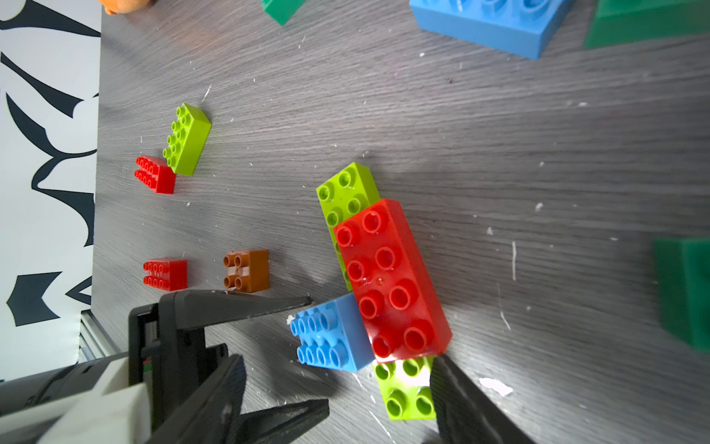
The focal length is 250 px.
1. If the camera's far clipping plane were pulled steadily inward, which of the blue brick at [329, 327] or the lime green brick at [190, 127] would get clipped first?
the lime green brick
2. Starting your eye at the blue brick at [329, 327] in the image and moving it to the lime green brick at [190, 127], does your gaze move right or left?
left
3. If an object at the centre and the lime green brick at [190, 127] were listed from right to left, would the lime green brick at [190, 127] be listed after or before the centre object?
after
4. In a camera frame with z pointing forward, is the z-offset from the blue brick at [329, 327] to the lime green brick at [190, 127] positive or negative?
positive
